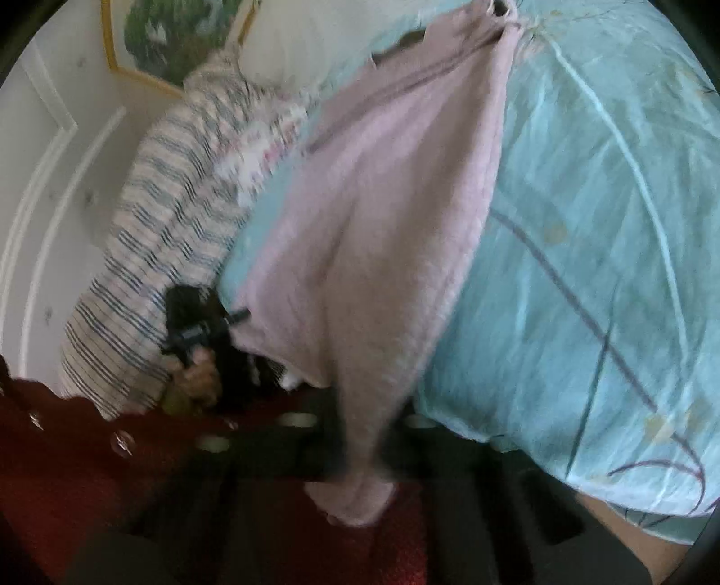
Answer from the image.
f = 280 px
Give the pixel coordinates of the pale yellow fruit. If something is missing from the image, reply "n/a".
n/a
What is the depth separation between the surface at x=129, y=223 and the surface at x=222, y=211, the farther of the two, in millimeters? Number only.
189
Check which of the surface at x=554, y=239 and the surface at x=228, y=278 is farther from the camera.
surface at x=228, y=278
